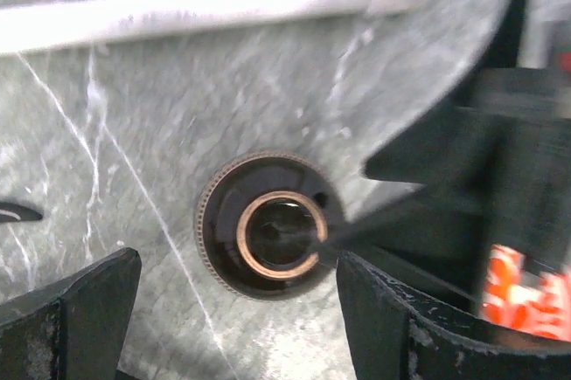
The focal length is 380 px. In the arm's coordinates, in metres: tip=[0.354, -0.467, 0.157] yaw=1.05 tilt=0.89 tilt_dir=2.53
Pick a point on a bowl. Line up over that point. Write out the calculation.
Bowl: at (268, 225)
Spot straight below the gripper: (228, 239)
Offset right in the image ≈ 0.024 m
Offset up in the image ≈ 0.009 m
Image right, in the arm's axes = (cos(yaw), sin(yaw)) = (cos(1.05), sin(1.05)) = (0.498, 0.867)
Image up, in the arm's axes = (-sin(yaw), cos(yaw)) = (-0.867, 0.498)
Move = offset right × image right + offset up × image up = 0.024 × (0.498, 0.867) + 0.009 × (-0.867, 0.498) = (0.004, 0.025) m
Goal = tip + move = (0.354, -0.467) + (0.004, 0.025) = (0.358, -0.442) m
Distance to move = √(0.004² + 0.025²) = 0.025 m
Lined up before moving (within 0.02 m)? 0.025 ≥ 0.02, so no
